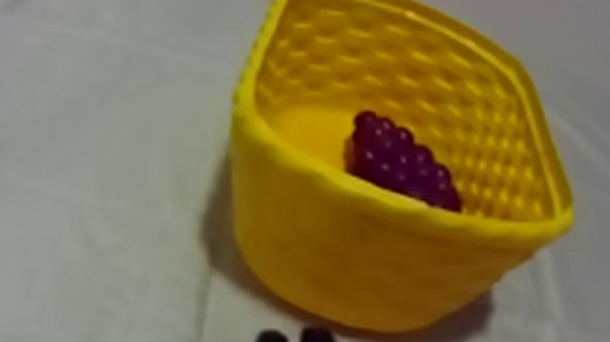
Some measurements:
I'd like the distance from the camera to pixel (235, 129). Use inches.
About 10.6 inches.

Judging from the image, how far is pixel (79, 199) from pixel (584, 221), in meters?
About 0.388 meters.

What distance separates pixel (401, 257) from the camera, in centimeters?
About 27.0 centimeters.

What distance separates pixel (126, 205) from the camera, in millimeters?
About 345 millimeters.

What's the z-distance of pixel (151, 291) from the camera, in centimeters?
About 30.5 centimeters.

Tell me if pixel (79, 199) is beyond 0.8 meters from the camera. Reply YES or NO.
NO.

